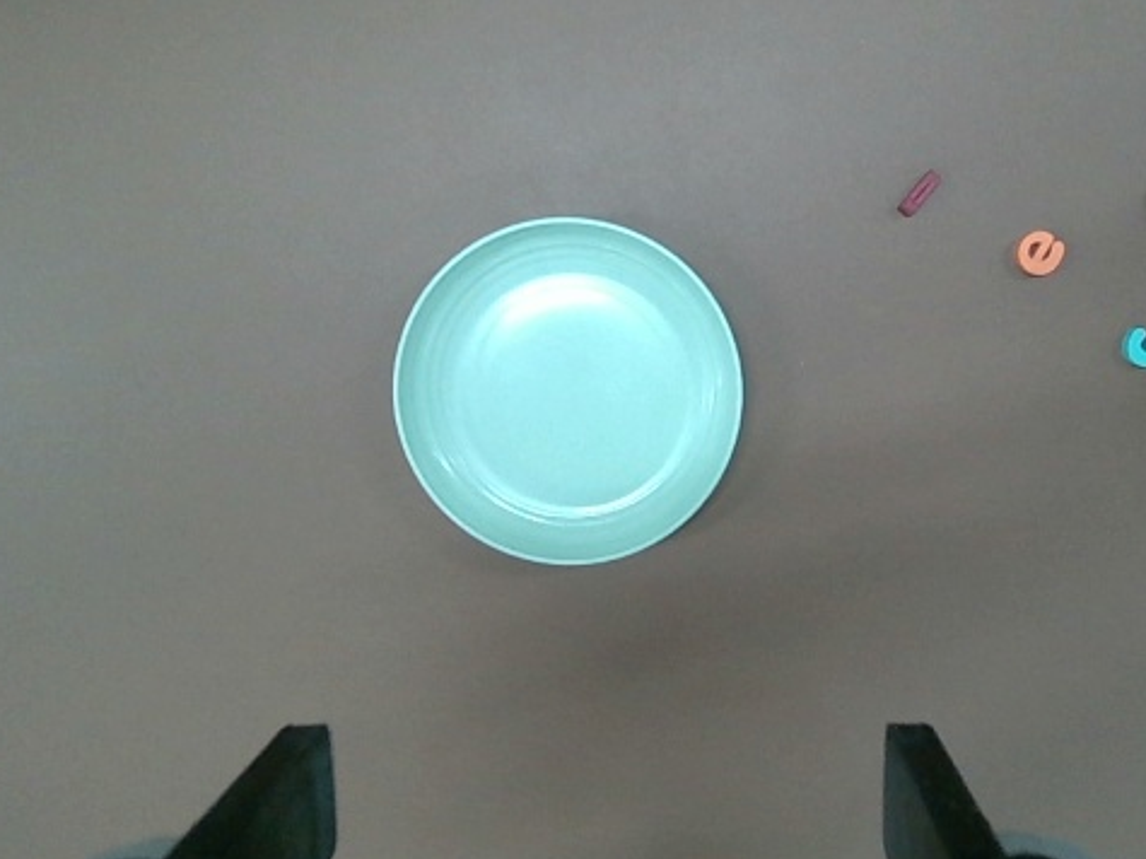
### I'd like to know the width of the green plate at (570, 380).
A: 33 cm B: 20 cm
B

### Tell me the distance from the viewpoint to the green plate at (570, 380).
A: 35 cm B: 55 cm
B

